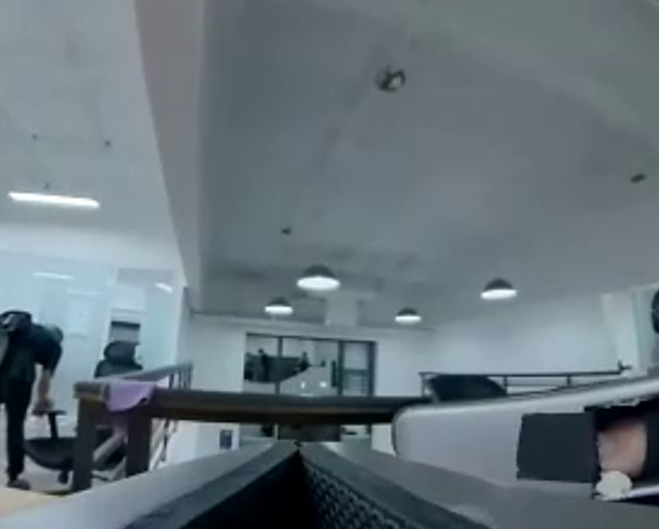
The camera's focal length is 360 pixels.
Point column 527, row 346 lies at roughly five hundred ninety-one centimetres from the camera.
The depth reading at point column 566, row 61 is two hundred sixty-four centimetres.
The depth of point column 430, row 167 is four hundred one centimetres.
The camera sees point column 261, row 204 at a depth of four hundred seventy-one centimetres.
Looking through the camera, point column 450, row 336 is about six hundred seventy-one centimetres away.
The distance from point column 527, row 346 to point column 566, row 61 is four hundred seventy-two centimetres.
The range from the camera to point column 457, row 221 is five hundred one centimetres.
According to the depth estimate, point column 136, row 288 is five hundred two centimetres from the camera.
